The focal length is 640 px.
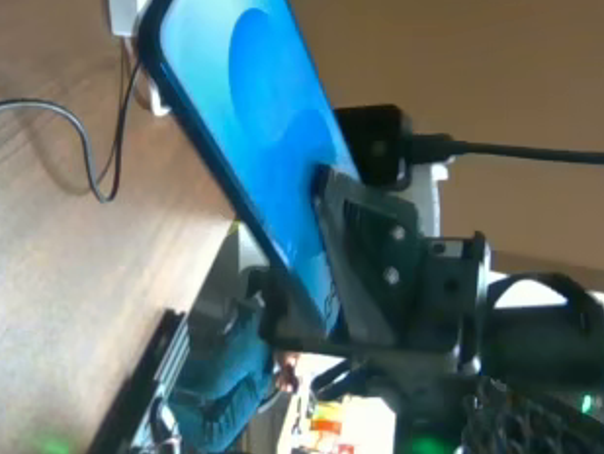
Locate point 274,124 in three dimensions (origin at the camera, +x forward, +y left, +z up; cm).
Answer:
(21.2, 1.0, 3.4)

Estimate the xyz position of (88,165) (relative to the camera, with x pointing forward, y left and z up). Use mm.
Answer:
(455, 159, 46)

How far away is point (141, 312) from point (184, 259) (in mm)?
129

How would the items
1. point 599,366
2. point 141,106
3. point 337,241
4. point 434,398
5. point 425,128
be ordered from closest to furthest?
point 337,241 < point 599,366 < point 434,398 < point 141,106 < point 425,128

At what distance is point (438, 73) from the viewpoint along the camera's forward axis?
32.58 inches

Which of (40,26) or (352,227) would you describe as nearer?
(352,227)

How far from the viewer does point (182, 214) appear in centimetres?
70.7

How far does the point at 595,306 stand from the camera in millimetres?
339

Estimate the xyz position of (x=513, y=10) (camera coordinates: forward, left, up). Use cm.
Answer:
(76.9, -24.1, 25.2)

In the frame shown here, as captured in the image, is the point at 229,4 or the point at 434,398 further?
the point at 434,398

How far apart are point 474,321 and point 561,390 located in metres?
0.08

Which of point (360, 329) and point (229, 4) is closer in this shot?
point (229, 4)

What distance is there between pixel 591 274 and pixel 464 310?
2.394 ft

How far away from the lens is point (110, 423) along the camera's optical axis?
581 millimetres

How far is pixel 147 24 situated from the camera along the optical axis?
15.3cm

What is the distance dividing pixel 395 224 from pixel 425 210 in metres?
0.05

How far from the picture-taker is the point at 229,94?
0.18 metres

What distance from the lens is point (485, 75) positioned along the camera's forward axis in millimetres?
817

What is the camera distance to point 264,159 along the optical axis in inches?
8.13

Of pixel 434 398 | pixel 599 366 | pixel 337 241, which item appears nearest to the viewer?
pixel 337 241

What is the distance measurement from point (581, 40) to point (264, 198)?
68.5 centimetres

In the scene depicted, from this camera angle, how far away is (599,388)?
327 mm

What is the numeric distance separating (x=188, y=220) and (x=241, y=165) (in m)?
0.56
